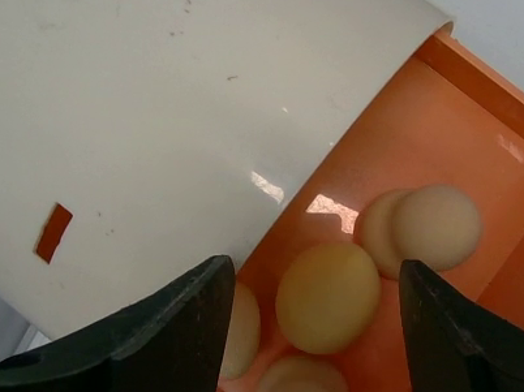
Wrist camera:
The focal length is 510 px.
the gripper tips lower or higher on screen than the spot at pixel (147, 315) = higher
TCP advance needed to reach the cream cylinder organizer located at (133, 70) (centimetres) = 5
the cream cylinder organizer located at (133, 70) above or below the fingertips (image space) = above
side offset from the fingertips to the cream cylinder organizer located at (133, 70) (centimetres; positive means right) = -6
